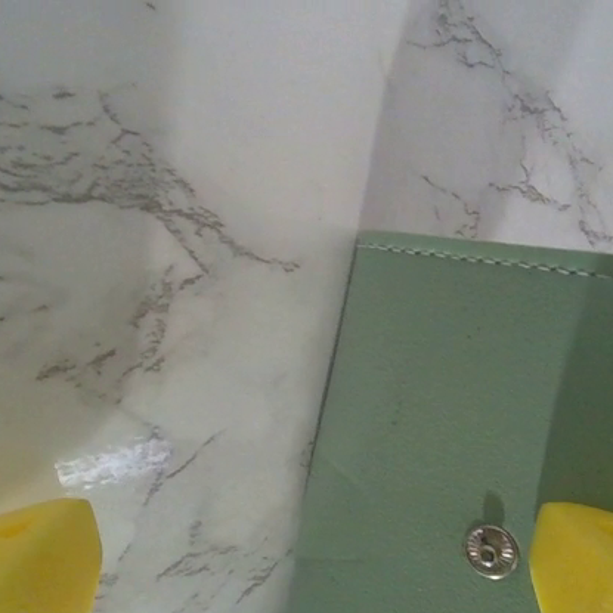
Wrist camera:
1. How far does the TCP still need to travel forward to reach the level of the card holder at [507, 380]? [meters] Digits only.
0.018
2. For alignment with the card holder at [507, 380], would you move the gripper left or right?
right
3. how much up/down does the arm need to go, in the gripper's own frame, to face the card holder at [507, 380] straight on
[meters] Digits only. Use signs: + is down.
-0.018
